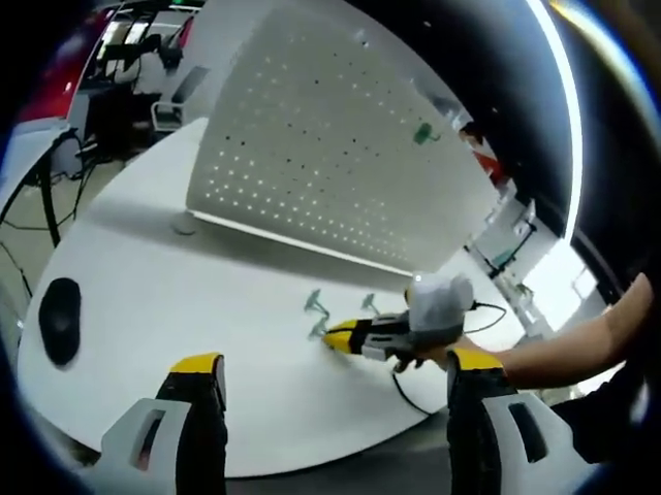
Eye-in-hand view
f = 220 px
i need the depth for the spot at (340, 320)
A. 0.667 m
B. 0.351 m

B

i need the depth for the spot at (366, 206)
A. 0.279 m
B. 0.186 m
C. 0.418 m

C

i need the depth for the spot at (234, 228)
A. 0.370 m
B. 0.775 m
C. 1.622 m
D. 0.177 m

A

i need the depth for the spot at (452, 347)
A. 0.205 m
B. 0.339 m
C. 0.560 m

A

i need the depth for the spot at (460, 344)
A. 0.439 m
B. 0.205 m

B

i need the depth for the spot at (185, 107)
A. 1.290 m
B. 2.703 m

A

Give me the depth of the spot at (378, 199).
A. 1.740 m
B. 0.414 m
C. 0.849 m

B

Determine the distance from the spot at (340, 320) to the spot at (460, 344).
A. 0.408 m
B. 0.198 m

B

